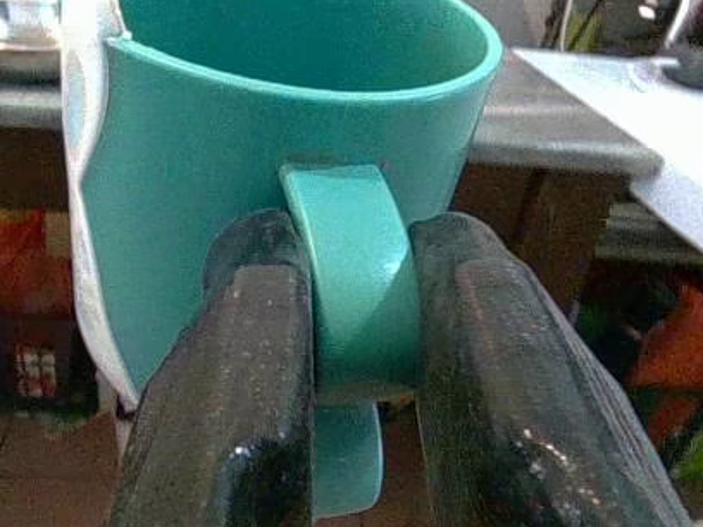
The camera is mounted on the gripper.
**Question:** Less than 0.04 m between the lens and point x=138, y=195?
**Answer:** Nope

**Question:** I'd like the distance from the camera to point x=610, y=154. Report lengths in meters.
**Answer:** 0.508 m

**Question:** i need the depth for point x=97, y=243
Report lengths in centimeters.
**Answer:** 11.8 cm

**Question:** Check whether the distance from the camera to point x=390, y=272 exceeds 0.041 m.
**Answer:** Yep

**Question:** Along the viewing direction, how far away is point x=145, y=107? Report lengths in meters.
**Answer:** 0.095 m

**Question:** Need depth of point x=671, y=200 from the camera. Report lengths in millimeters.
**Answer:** 524 mm

